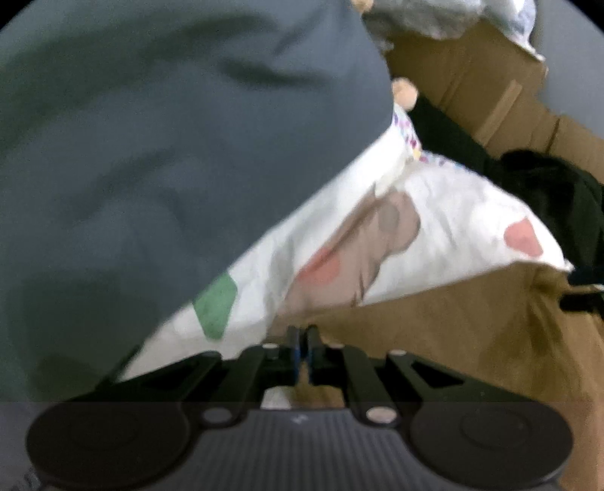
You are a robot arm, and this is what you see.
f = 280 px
**Question:** How far off is point (151, 319) from whoever took this picture?
**Answer:** 16.7cm

**Question:** Measure point (136, 187) to point (503, 302), straight line.
**Answer:** 25.8cm

**Question:** Need to know the nearer one: point (503, 302) or point (413, 197).
**Answer:** point (503, 302)

**Question:** distance camera point (486, 348)
**Answer:** 16.6cm

